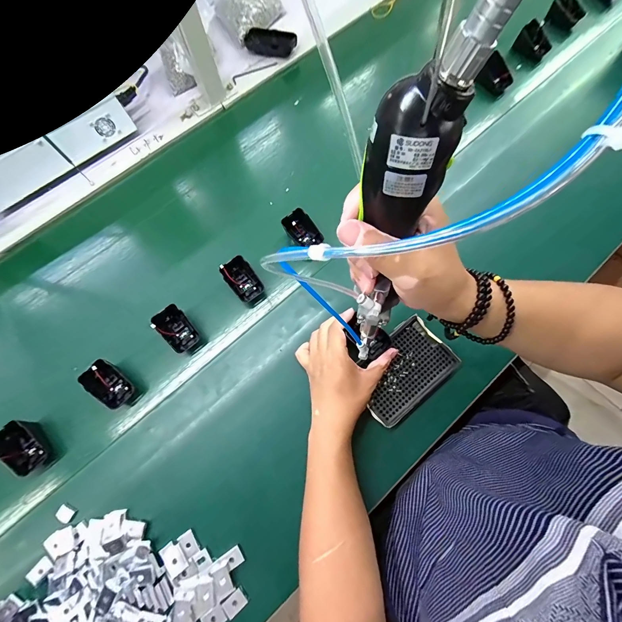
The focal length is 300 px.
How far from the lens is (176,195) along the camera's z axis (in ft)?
2.535

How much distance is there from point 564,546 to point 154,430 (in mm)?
452

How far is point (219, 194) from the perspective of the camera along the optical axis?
0.817 meters

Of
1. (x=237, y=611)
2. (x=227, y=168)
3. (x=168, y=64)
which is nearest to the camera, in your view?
(x=237, y=611)

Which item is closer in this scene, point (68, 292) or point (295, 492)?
point (295, 492)

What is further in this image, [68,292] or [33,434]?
[68,292]

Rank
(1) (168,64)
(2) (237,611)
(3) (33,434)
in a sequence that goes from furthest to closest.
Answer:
(1) (168,64), (3) (33,434), (2) (237,611)

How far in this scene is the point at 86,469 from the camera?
1.335 feet

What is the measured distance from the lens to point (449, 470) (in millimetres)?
366

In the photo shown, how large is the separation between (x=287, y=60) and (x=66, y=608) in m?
0.947

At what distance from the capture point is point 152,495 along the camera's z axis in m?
0.397

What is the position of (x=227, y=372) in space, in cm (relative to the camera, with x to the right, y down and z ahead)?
(-12.4, 9.1, 44.1)

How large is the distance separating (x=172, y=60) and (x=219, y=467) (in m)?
0.743

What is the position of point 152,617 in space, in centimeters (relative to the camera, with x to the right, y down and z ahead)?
(-18.6, 35.8, 34.9)

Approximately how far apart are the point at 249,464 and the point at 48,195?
609mm

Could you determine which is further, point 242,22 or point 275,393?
point 242,22

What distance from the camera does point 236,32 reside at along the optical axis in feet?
2.105

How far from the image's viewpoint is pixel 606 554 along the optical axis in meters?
0.184

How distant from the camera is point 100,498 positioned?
398 mm

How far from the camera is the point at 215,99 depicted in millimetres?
593

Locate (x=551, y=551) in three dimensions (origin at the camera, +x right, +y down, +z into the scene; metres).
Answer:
(0.171, 0.171, 0.212)

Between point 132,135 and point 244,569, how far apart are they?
745 mm

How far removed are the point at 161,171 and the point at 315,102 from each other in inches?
16.06
